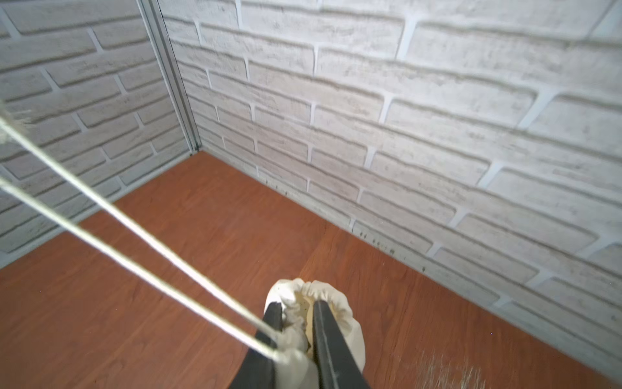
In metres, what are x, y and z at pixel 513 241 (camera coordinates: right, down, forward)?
(0.346, 0.076, 0.352)

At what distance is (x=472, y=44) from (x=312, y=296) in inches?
13.24

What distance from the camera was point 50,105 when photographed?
468mm

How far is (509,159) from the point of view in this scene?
30.1cm

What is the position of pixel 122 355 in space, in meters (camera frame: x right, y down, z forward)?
(-0.292, 0.252, 0.359)

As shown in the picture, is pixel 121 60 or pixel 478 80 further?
pixel 121 60

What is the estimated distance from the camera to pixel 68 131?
0.506 m

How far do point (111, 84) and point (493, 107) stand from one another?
77.3 cm

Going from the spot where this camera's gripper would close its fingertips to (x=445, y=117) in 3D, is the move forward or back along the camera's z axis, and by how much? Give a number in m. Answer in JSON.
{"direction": "forward", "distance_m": 0.225}

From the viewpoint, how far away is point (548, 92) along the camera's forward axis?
9.82 inches

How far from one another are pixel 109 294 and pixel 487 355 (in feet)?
2.278

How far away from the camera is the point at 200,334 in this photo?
1.255 ft

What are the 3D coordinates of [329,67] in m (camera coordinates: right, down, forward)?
(0.053, -0.204, 0.387)

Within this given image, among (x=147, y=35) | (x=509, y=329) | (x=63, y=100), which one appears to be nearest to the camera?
(x=509, y=329)

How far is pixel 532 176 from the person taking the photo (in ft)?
0.973

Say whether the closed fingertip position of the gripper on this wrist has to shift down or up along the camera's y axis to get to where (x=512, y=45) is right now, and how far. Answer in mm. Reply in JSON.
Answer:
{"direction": "up", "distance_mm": 204}

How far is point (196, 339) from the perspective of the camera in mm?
376

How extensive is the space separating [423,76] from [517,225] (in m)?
0.259

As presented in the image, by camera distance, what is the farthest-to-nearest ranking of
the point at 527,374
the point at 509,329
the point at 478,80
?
the point at 509,329
the point at 527,374
the point at 478,80

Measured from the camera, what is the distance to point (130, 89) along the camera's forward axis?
1.878 feet

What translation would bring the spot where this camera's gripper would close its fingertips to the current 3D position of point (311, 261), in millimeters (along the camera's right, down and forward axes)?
(24, 94, 386)

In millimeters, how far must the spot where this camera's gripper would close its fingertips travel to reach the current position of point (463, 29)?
347

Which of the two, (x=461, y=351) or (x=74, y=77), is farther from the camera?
(x=74, y=77)

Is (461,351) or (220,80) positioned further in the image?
(220,80)

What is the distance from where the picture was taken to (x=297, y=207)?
58.8cm

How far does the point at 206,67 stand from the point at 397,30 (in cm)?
48.8

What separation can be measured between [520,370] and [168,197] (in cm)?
80.7
